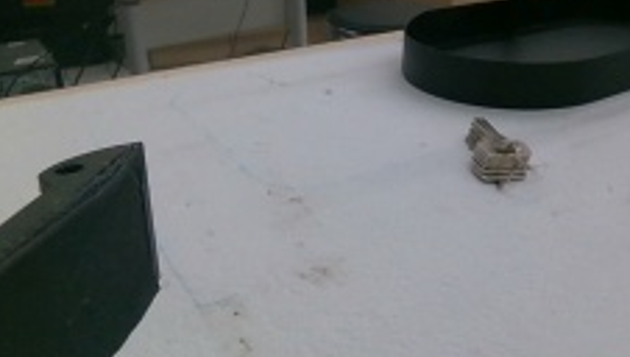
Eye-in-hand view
Q1. Judging by depth only, is point column 519, row 285 nearer to the viewer than point column 249, row 168? Answer yes or no.
A1. Yes.

Q2. Does point column 494, row 263 appear closer to the camera than point column 623, row 76 in this picture? Answer yes or no.
A2. Yes.

Q3. depth of point column 416, row 6
A3. 1509 mm or so.

Q4. distance from camera to point column 45, row 140?
A4. Looks like 349 mm.

